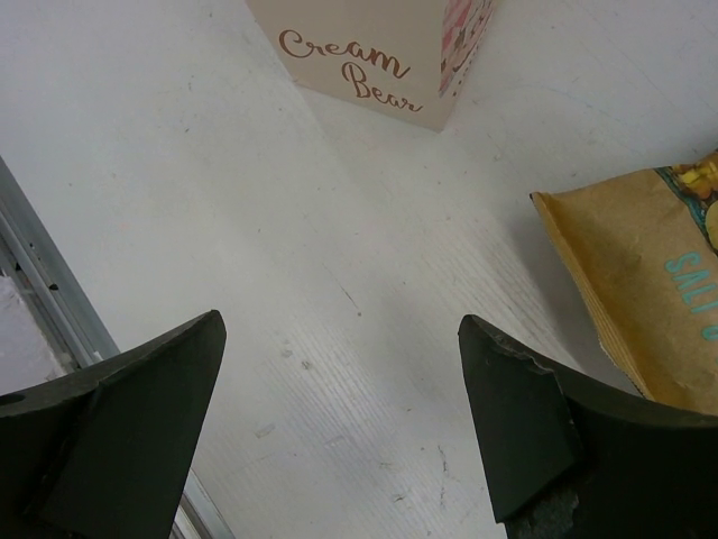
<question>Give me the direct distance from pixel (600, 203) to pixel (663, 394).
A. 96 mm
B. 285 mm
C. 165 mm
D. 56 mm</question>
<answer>A</answer>
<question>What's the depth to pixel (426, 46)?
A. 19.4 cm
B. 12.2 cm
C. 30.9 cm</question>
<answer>A</answer>
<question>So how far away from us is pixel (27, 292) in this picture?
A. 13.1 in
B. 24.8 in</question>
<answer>A</answer>
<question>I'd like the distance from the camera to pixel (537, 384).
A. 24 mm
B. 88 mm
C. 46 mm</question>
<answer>B</answer>
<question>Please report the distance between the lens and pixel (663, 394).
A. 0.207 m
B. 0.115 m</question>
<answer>A</answer>
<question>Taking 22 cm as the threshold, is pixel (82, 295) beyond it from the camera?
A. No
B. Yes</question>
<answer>B</answer>
